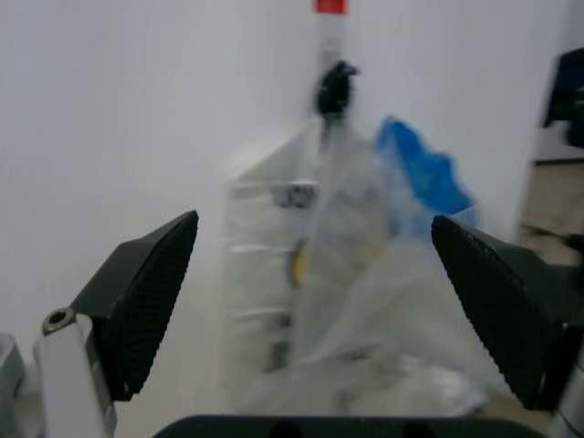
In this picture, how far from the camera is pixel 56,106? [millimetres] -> about 365 millimetres
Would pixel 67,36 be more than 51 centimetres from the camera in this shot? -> no
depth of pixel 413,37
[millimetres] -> about 503 millimetres
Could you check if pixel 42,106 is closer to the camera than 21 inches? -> yes
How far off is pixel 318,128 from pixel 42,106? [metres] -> about 0.364 metres
